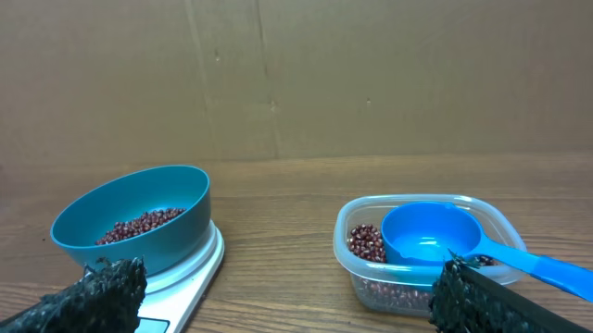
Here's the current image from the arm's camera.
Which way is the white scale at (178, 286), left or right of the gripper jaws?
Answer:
left
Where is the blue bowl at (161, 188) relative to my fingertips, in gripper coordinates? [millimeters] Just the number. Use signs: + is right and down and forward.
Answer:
[-188, 132, 296]
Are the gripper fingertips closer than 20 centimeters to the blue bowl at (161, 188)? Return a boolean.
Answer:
False
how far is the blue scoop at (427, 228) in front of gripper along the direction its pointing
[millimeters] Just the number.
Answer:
192
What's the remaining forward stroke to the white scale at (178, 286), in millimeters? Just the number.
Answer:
163
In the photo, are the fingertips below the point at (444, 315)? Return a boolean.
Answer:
False
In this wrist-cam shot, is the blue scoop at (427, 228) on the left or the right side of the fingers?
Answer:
right
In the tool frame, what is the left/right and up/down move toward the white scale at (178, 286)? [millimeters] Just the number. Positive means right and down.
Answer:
[-124, 177]
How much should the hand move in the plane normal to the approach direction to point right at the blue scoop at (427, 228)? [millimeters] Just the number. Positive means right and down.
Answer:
[141, 122]
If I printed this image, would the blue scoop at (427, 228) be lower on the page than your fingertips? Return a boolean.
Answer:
False
